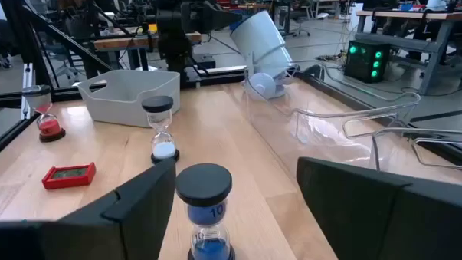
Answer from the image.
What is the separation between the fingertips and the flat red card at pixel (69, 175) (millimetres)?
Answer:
339
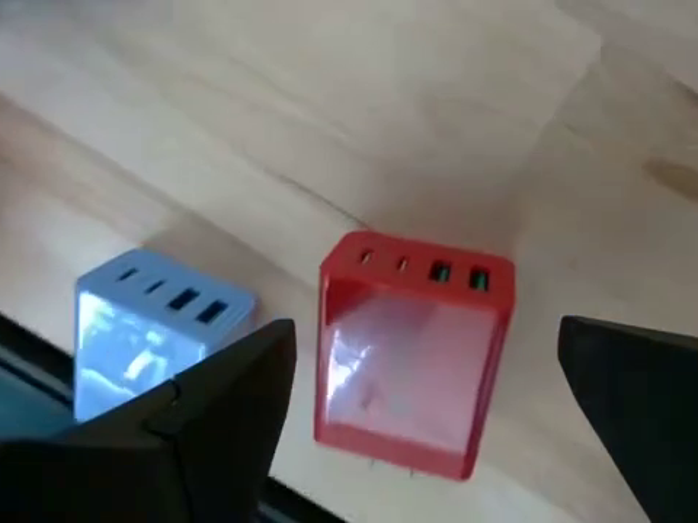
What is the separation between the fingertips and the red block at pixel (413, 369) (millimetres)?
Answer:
10
